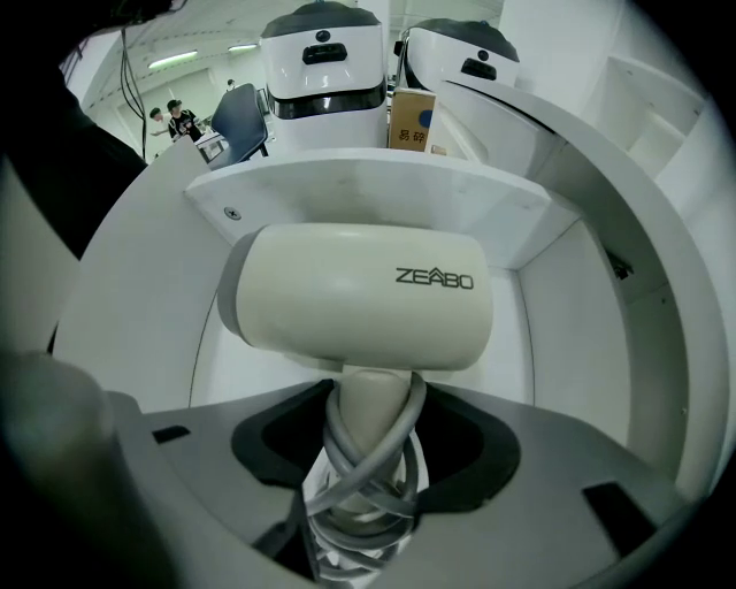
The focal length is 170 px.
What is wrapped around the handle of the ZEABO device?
Its grey cord
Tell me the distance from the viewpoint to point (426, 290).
~70 mm.
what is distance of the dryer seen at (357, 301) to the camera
~72 mm.
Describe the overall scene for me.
A fisheye wrist view shows a gripper in front of a white compartment or shelf unit, with a cream-coloured appliance between its jaws. Behind it are white machines with dark tops, a cardboard box and a dark blue chair. A couple of people are visible in the bright room in the far background.
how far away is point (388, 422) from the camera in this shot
~74 mm.
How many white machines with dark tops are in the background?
Two
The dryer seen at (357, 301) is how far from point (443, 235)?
~56 mm.
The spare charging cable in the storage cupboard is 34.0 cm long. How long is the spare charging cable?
The spare charging cable is 34.0 cm long.
